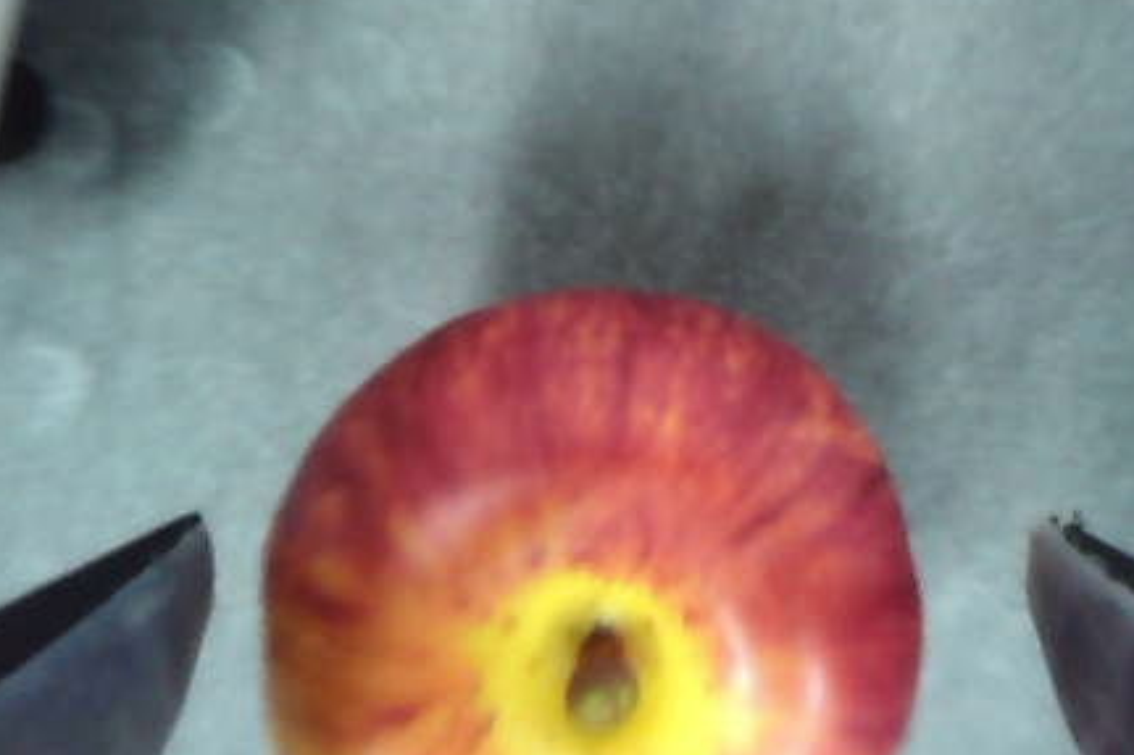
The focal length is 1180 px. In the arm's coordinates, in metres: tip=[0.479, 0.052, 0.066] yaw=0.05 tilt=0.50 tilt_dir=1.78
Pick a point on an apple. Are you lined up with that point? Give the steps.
Apple: at (595, 595)
Spot straight below the gripper: (635, 546)
Offset right in the picture ≈ -0.002 m
Offset up in the picture ≈ -0.004 m
Picture right, in the arm's axes = (cos(yaw), sin(yaw)) = (cos(0.05), sin(0.05)) = (0.999, 0.050)
Picture up, in the arm's axes = (-sin(yaw), cos(yaw)) = (-0.050, 0.999)
Move = offset right × picture right + offset up × picture up = -0.002 × (0.999, 0.050) + (-0.004) × (-0.050, 0.999) = (-0.002, -0.004) m
Goal = tip + move = (0.479, 0.052) + (-0.002, -0.004) = (0.477, 0.048) m
Distance to move = √((-0.002)² + (-0.004)²) = 0.004 m
Lined up (within 0.02 m)? 0.004 < 0.02, so yes
